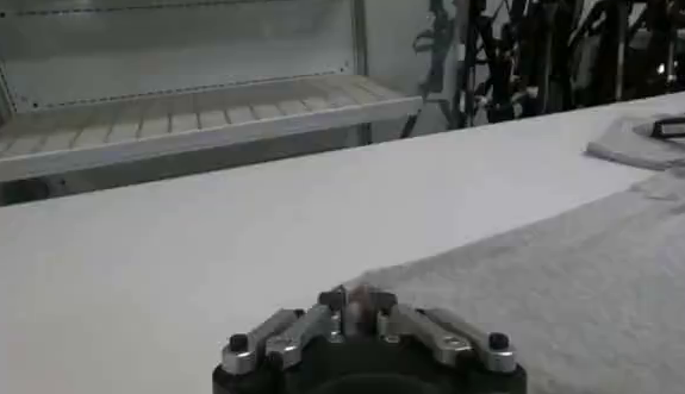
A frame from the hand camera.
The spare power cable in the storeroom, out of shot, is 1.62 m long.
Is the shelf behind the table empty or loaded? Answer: The part of the shelf in view is empty.
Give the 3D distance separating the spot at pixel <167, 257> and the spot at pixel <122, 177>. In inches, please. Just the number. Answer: 35.2
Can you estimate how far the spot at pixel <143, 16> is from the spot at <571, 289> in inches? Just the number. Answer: 42.1
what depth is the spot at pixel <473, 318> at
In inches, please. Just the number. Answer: 8.6
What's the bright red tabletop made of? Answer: Can't tell, but it's white, not red.
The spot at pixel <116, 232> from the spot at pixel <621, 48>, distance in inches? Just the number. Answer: 56.4
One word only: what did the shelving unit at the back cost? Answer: Unknown
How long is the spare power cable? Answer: The spare power cable is 1.62 m long.
